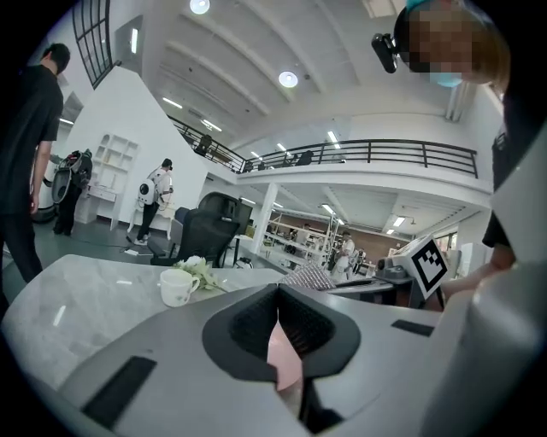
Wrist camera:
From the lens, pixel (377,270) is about 18 cm away.
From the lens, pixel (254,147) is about 506 cm away.
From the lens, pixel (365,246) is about 498 cm away.
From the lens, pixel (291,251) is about 375 cm away.
